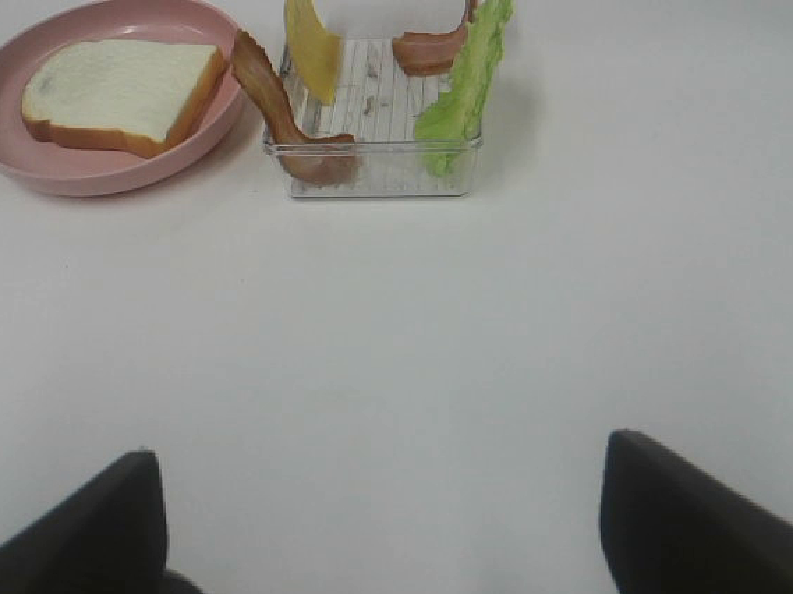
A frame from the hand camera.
camera frame is x forward, y left, z up. where is the bread, in inches? (19.1, 6.5, 5.8)
Vector, fingertips to the crust, camera axes x forward, y left, z up, inches. (14.0, 7.9, 5.8)
